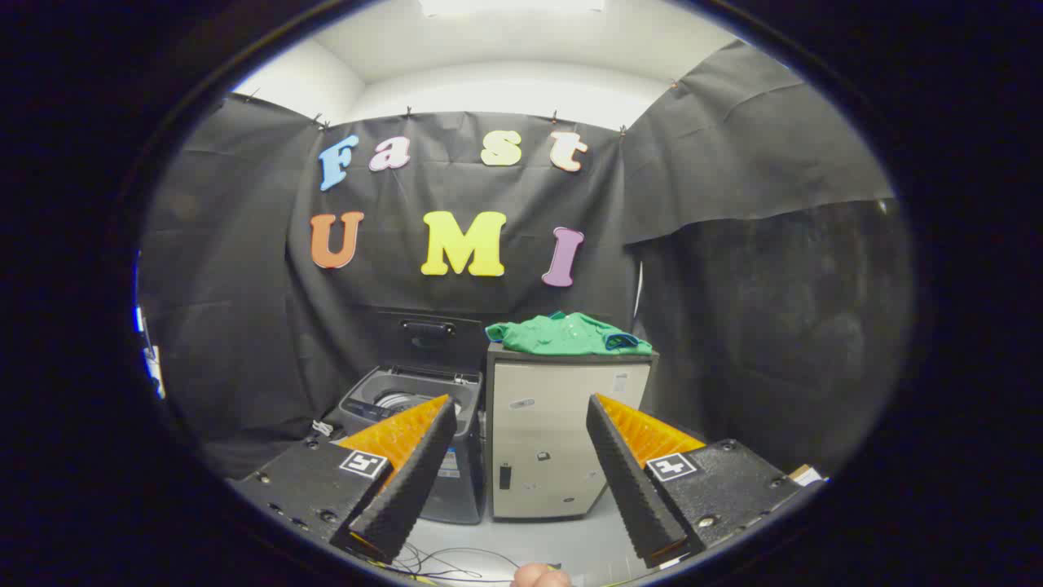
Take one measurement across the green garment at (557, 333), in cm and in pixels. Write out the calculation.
Physical span ≈ 31.8 cm
Edge pixels: (486, 333), (626, 333)
Span in the image = 626 − 486 = 140 px
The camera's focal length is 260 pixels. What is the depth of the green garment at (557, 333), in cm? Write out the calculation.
Depth = focal length × physical span ÷ span in the image = 260 × 31.8 ÷ 140 = 59.1 cm
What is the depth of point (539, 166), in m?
1.075
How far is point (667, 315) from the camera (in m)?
0.917
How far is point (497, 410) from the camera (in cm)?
56.3
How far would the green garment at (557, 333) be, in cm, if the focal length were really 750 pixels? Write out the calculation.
Depth = focal length × physical span ÷ span in the image = 750 × 31.8 ÷ 140 = 170.4 cm
